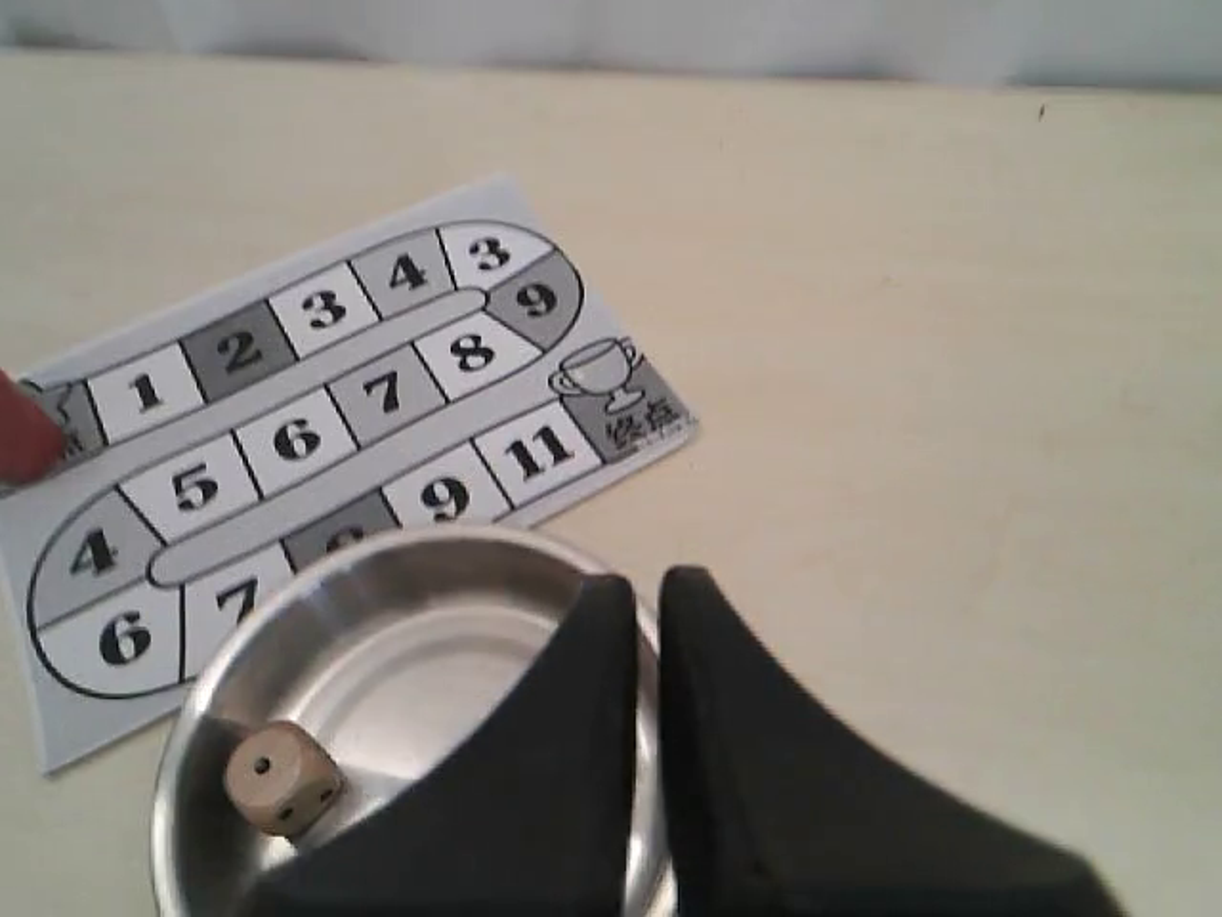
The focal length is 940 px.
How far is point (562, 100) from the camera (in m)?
0.575
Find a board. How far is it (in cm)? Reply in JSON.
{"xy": [308, 423], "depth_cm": 44.5}
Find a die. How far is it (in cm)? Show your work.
Location: (279, 780)
Edges: (245, 739), (315, 820)
Size in pixels = √((315 − 245)² + (820 − 739)²) = 107 px
Actual size ≈ 3.8 cm
Depth = focal length × actual size / size in pixels = 940 × 3.8 / 107 = 33.4 cm
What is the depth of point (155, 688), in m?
0.373
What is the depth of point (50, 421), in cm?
43.7
